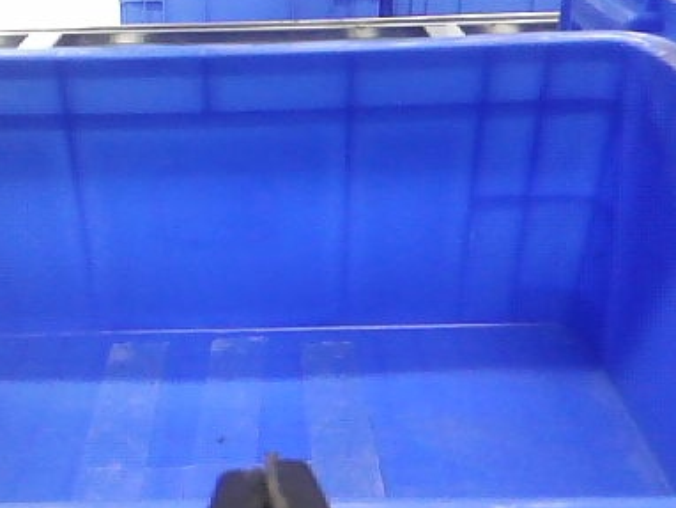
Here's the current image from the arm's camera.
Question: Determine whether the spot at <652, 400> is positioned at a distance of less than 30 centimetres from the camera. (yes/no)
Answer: no

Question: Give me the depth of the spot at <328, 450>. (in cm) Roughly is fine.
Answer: about 39 centimetres

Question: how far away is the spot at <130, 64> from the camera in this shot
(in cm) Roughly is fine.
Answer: about 40 centimetres

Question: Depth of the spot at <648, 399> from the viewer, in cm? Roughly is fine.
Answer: about 39 centimetres

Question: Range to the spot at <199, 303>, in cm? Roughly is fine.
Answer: about 46 centimetres

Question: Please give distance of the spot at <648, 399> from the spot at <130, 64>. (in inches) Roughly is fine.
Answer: about 11 inches

